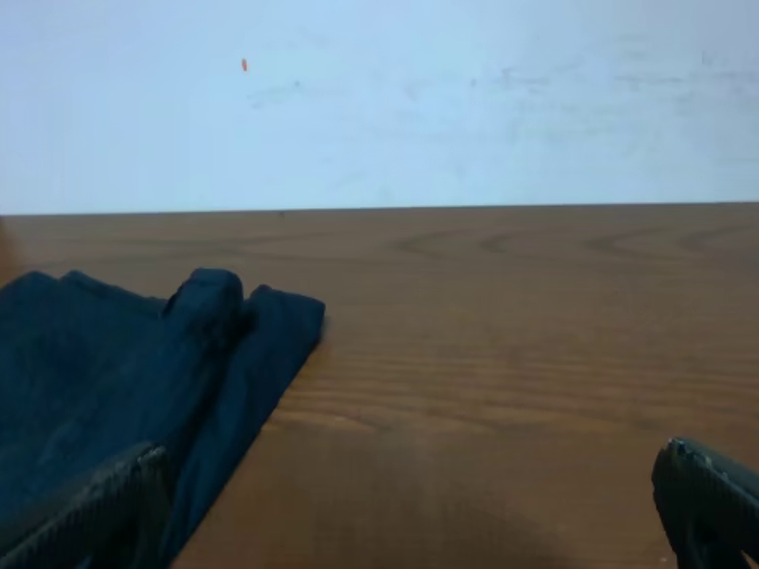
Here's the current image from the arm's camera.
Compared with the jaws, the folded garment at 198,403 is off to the left.
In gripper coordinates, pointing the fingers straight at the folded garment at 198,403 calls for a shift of 12.1 cm left and 11.5 cm down.
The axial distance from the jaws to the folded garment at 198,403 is 15.9 cm.
